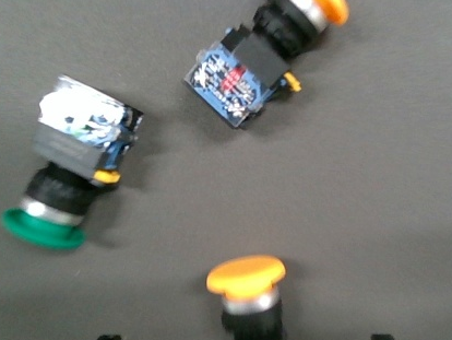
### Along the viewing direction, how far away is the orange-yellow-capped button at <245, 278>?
7.9 in

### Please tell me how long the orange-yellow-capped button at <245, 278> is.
1.5 in

